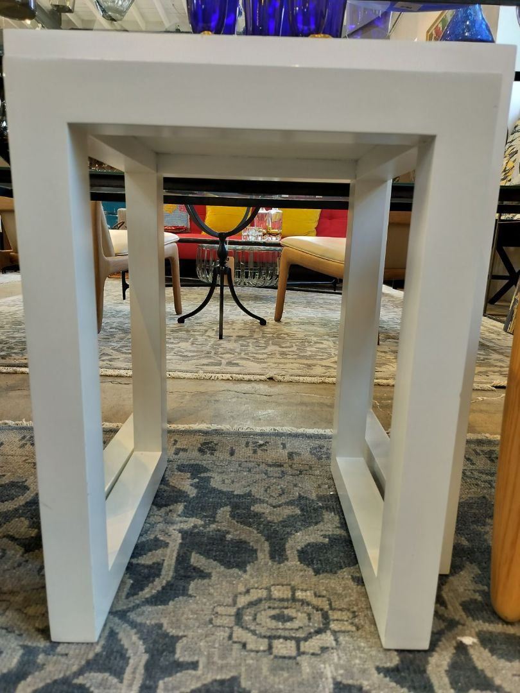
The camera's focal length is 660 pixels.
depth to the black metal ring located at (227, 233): 259.1cm
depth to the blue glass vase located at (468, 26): 109.9cm
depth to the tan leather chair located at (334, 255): 241.0cm
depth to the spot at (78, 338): 88.3cm
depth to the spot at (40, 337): 88.0cm
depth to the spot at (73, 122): 85.4cm
